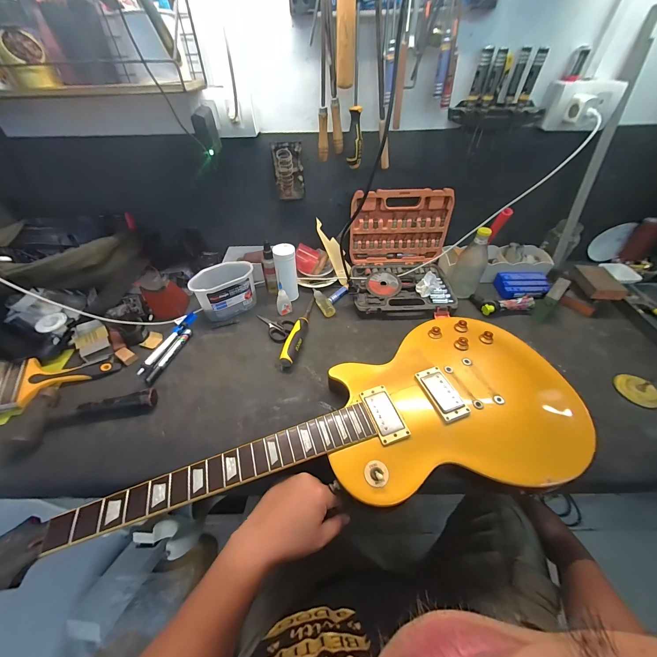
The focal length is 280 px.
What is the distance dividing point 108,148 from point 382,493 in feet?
2.930

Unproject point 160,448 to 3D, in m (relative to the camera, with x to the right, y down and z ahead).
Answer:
(-0.279, 0.199, 0.465)

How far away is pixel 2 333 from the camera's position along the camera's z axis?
56.3 cm

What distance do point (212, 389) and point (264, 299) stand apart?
0.906 feet

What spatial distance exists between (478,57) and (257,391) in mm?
751

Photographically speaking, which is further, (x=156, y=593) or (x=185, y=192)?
(x=156, y=593)

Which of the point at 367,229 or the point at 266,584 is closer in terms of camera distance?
the point at 266,584

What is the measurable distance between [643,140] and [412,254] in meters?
0.590

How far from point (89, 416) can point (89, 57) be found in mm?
622

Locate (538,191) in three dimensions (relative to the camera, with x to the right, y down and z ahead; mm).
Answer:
(538, -352, 719)

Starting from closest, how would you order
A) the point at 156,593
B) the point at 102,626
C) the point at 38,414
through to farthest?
the point at 38,414
the point at 102,626
the point at 156,593

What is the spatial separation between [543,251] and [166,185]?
3.190 ft

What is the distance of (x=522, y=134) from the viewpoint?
0.580 metres

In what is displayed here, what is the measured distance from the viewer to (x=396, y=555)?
0.908m

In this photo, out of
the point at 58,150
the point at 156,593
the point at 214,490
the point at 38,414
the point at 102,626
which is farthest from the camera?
the point at 156,593

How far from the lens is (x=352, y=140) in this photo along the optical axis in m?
0.584

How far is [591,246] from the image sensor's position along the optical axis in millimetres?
834

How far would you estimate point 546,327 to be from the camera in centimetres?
64.8

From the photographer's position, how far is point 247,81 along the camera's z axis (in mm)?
541

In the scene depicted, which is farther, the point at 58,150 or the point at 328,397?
the point at 58,150

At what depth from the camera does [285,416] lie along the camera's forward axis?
1.669 feet

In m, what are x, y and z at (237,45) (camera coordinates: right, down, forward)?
(-0.167, -0.518, 0.513)

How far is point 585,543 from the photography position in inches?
40.93
